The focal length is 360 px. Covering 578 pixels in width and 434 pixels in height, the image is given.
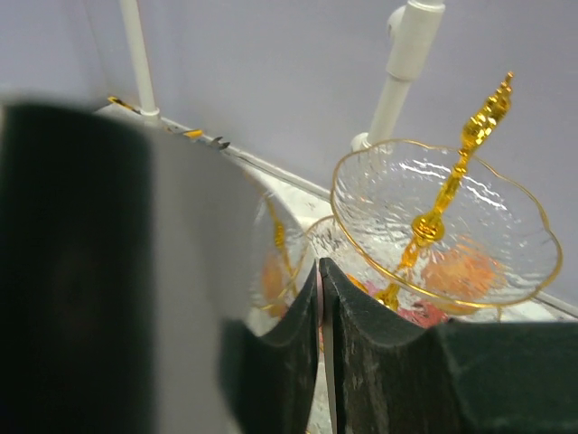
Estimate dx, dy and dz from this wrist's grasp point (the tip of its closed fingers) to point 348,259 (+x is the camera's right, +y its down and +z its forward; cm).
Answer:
(6.5, 2.2, 22.1)

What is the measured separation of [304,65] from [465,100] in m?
0.22

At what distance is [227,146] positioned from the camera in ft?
2.17

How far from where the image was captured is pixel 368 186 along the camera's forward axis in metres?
0.28

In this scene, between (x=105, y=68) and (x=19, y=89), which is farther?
(x=105, y=68)

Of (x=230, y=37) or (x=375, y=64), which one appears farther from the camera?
(x=230, y=37)

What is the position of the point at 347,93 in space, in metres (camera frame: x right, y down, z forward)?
(0.078, -0.177, 0.495)

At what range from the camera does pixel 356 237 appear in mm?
253

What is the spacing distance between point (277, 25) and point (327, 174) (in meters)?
0.24

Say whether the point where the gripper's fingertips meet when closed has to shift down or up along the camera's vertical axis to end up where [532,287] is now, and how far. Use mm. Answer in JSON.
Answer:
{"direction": "down", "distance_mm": 23}

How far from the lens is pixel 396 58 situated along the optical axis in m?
0.34

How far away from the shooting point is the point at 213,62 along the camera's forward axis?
22.85 inches

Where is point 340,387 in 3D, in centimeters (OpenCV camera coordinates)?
(1.1, 3.7, 7.9)

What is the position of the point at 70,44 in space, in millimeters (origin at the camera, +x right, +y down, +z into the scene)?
(-413, -327, 654)

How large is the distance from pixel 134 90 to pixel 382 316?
0.78m

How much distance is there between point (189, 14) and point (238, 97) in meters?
0.14

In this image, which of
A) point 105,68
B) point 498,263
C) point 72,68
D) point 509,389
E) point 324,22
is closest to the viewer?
point 509,389

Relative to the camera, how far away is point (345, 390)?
7.0 cm

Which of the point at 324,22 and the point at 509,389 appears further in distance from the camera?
the point at 324,22

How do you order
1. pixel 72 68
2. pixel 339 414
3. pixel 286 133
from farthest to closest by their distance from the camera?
pixel 72 68 → pixel 286 133 → pixel 339 414

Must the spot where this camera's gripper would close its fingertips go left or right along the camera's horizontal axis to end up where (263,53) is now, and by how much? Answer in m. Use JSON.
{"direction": "left", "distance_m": 0.037}

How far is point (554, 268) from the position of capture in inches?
8.74

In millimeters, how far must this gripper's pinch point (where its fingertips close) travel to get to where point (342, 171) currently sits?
144

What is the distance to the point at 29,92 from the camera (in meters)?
0.63

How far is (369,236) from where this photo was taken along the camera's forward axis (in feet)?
0.85

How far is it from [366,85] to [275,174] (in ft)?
0.76

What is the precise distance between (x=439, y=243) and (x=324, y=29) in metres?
0.33
